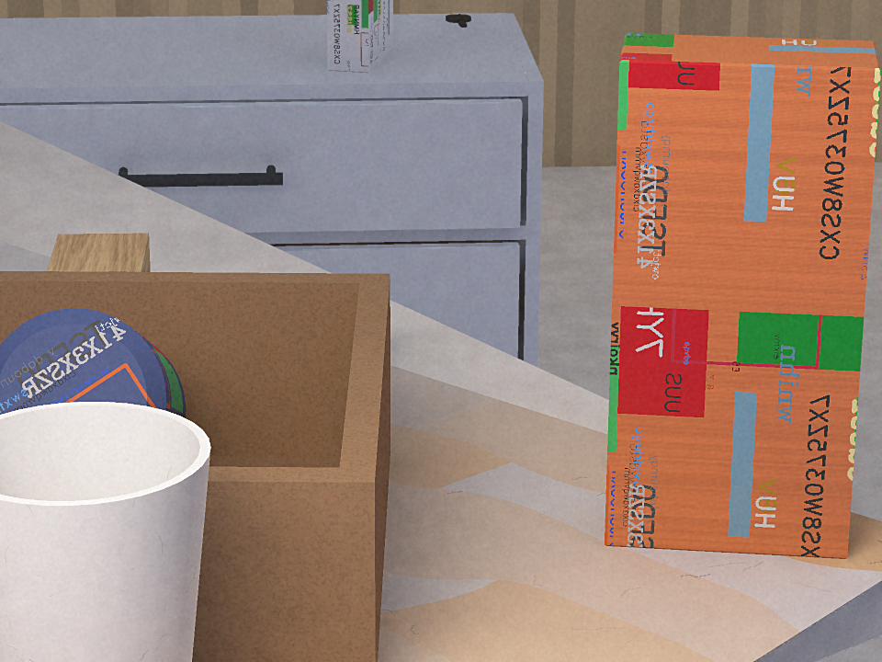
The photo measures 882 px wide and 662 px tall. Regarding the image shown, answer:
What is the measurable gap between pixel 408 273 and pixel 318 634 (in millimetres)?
1431

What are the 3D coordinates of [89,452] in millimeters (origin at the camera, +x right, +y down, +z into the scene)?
(-106, 37, 741)

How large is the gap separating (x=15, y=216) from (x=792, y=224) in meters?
0.542

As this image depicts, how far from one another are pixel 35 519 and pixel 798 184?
11.99 inches

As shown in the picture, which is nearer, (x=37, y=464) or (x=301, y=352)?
(x=37, y=464)

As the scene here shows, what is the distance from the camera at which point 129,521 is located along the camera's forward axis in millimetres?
677

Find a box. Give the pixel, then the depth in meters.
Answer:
(739, 291), 0.855 meters

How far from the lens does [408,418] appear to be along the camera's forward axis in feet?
3.310

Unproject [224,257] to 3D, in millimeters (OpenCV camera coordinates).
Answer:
(-106, -36, 1205)

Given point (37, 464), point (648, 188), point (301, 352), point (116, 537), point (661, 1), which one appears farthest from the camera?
point (661, 1)

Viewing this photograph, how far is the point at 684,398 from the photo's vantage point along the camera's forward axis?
0.871m

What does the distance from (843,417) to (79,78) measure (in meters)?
1.399

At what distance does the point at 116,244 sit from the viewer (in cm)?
105.2

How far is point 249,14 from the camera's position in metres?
4.180

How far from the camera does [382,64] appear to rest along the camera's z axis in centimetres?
221.7

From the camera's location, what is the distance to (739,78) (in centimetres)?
82.9

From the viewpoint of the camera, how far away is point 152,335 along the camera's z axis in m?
0.947

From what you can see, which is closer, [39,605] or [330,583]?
[39,605]
